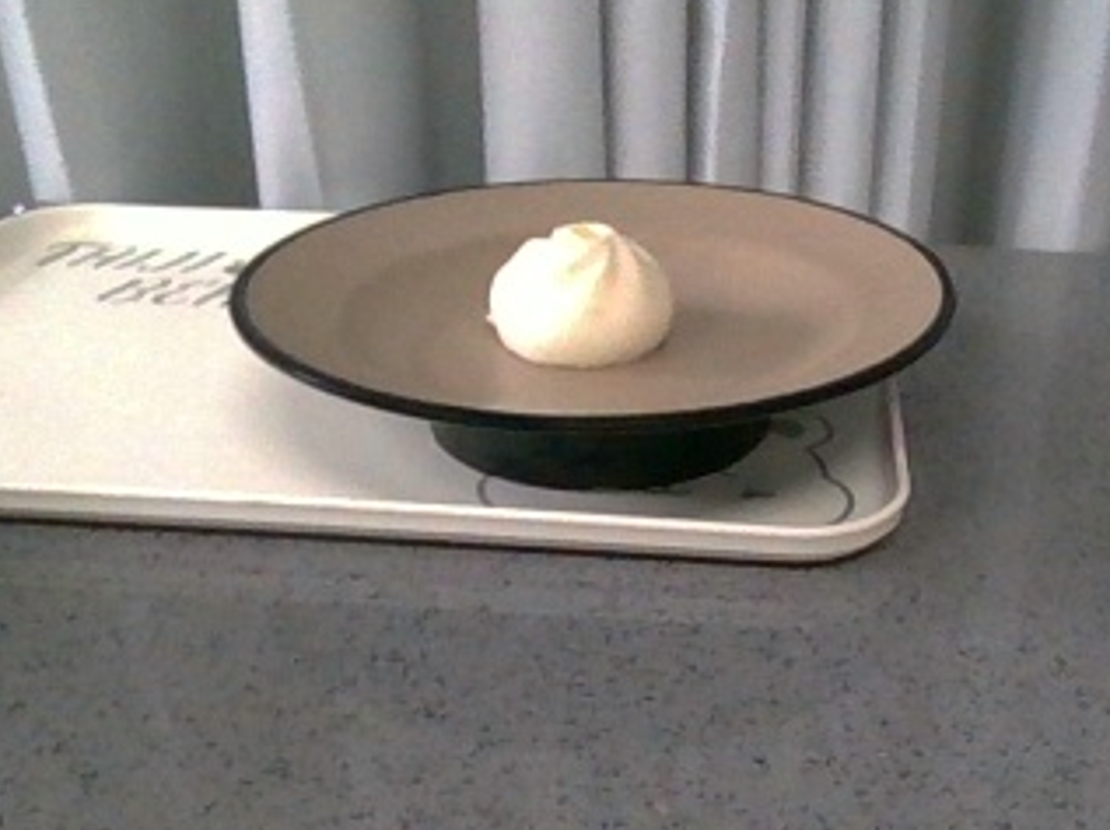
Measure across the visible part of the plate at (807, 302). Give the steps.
Physical size: about 20.2 cm
Edge pixels: (239, 332), (943, 332)
Size in the image = 943 - 239 = 704 px
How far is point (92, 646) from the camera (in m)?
0.352
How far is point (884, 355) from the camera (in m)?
0.400
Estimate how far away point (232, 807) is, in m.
0.298
